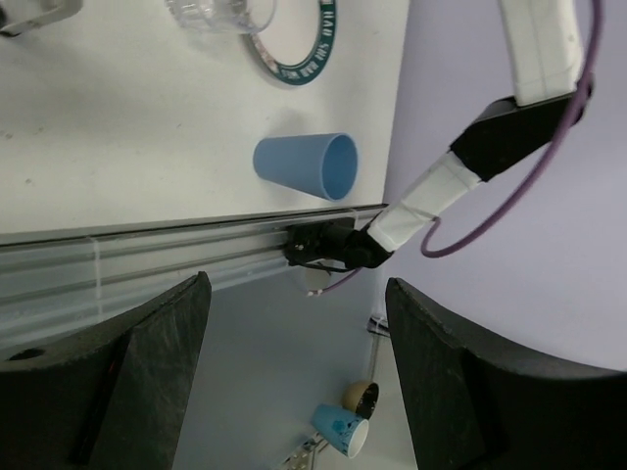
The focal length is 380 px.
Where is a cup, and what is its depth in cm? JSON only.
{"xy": [340, 426], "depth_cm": 78.4}
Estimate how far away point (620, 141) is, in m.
0.664
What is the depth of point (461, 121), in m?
0.814
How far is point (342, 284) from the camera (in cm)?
81.3
